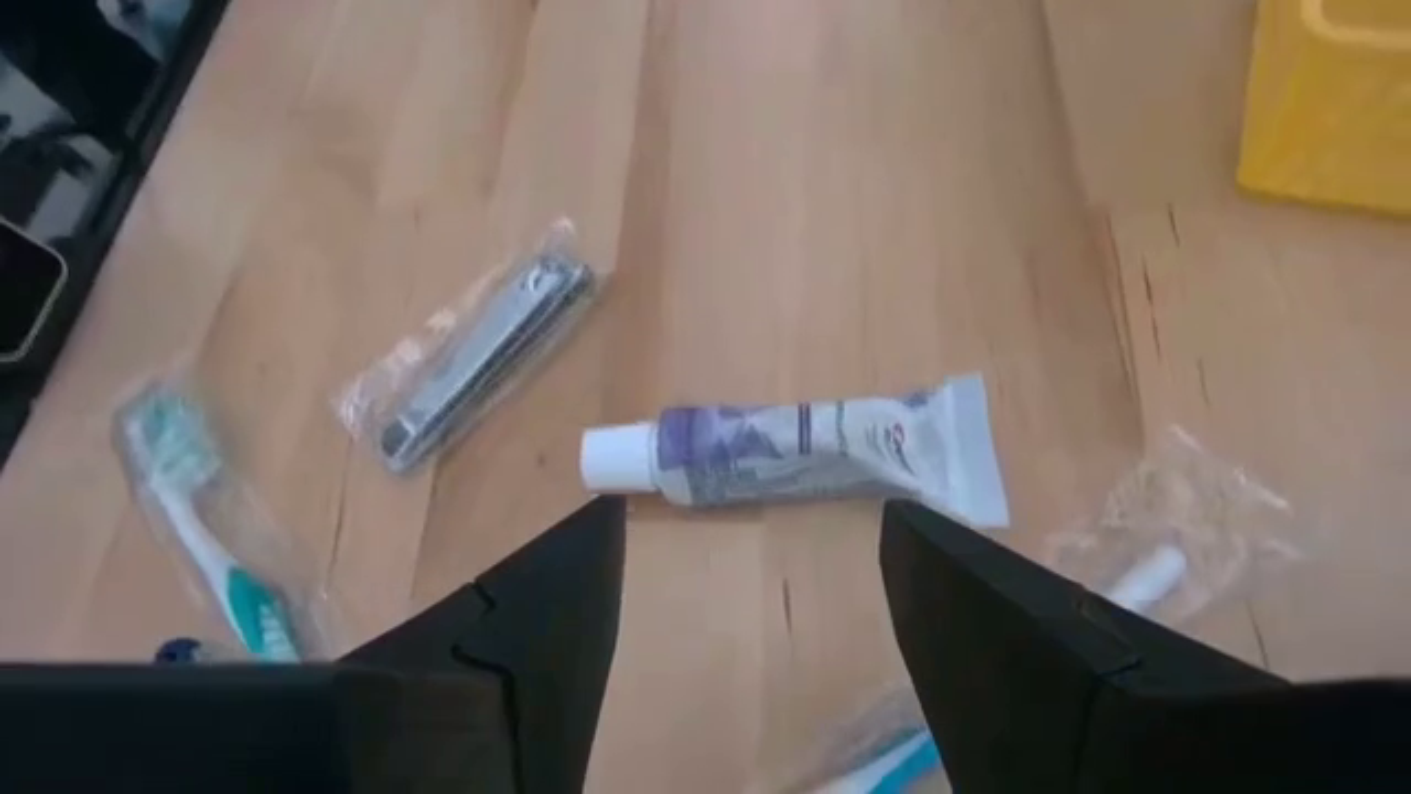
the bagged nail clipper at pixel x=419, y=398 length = 0.081 metres.
